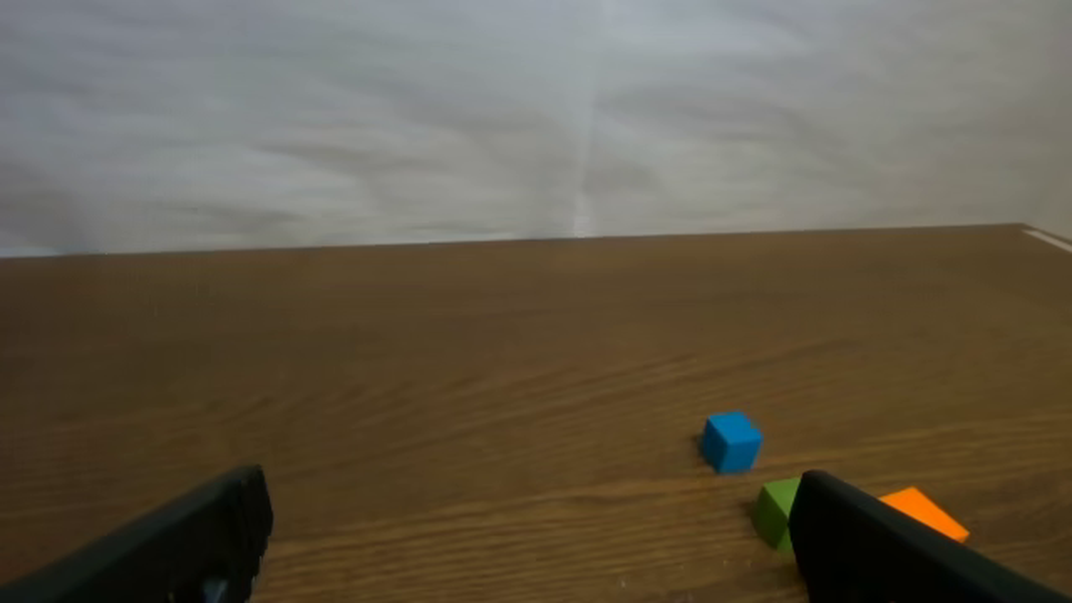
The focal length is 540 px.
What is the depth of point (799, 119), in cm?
67.7
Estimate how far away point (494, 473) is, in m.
0.34
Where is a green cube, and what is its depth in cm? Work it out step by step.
Location: (773, 508)
Edges: (770, 544), (778, 481)
Span in pixels = sqrt((778 - 770)**2 + (544 - 481)**2) = 64 px
Actual span ~ 3.5 cm
Distance = focal length * actual span / span in pixels = 540 * 3.5 / 64 = 29.5 cm
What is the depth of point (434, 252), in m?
0.61
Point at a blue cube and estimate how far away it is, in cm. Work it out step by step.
Location: (731, 436)
Edges: (702, 443), (761, 443)
Span in pixels = 761 - 702 = 59 px
Actual span ~ 3.5 cm
Distance = focal length * actual span / span in pixels = 540 * 3.5 / 59 = 32.0 cm
